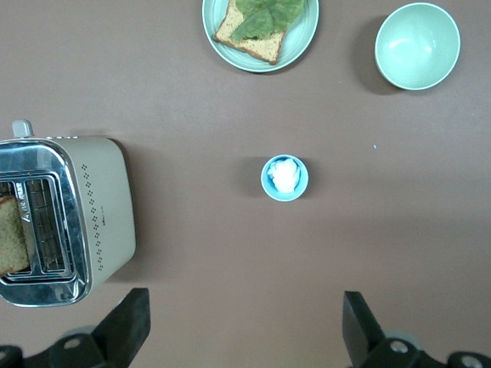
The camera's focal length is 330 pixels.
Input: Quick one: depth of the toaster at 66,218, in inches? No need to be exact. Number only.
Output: 18
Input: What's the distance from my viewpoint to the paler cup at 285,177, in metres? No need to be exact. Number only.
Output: 0.59
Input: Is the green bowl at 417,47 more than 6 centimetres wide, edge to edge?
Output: Yes
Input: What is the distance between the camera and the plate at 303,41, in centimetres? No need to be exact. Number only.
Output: 57
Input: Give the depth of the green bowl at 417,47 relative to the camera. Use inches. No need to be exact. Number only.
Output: 22
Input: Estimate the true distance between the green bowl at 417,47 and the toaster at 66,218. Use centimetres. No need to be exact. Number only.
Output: 62
